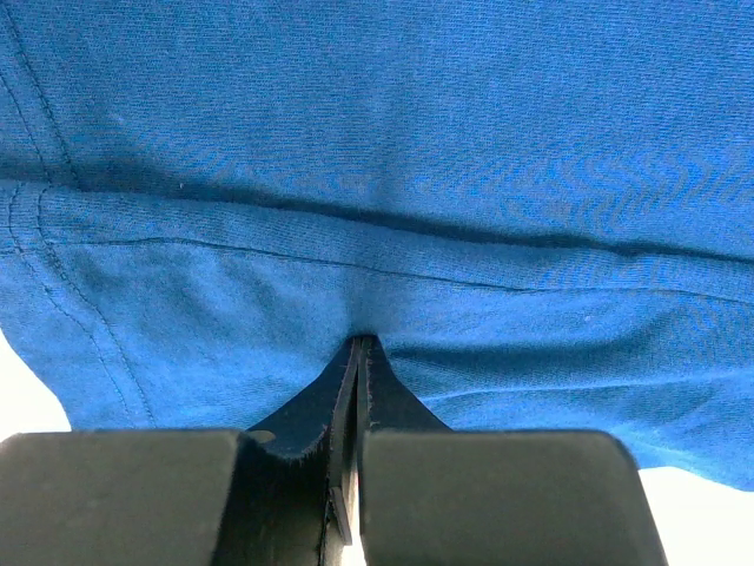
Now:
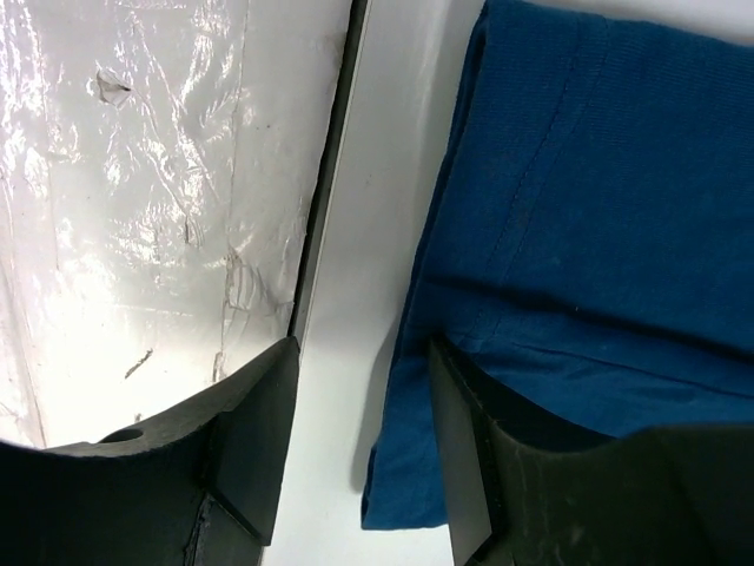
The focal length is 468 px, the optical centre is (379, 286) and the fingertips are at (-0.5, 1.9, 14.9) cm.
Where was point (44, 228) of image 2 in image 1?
out of view
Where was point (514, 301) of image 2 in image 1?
[75, 181]
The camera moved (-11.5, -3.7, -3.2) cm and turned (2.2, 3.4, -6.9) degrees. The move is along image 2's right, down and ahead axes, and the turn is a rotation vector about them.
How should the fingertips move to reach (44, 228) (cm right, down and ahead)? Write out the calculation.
Match in image 1: out of view, so can't triangulate
Estimated depth ≈ 13.3 cm
Right of the camera ≈ -9.7 cm
Down from the camera ≈ -1.7 cm
Offset = (right, down, depth) - fingertips = (-9.7, -1.7, 13.3) - (-0.5, 1.9, 14.9) = (-9.2, -3.6, -1.6) cm
Would the fingertips close on that exact spot? no
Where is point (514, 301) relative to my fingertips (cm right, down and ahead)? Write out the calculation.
Match in image 1: (75, 181)
Lens distortion: small
Without the rotation = (75, 181) rotated by (-2.2, -3.4, 6.9) degrees = (52, 157)
Parallax in x = 52 - 514 = -462 px
Pixels from centre = 52 - 379 = -327 px
Depth = (focal length · move right - pixels from centre · move ahead) / parallax = (468 · (-11.5) - (-327) · (-3.2)) / (-462) = (-5382 - 1046.4) / (-462) = -6428.4 / (-462) = 13.9 cm
Right of the camera = (x - centre x) · depth / focal length = (514 - 379) · 13.9 / 468 = 4.0 cm
Down from the camera = (y - centre y) · depth / focal length = (301 - 286) · 13.9 / 468 = 0.4 cm
Offset = (right, down, depth) - fingertips = (4.0, 0.4, 13.9) - (-0.5, 1.9, 14.9) = (4.5, -1.5, -1.0) cm
Would the fingertips close on that exact spot? maybe
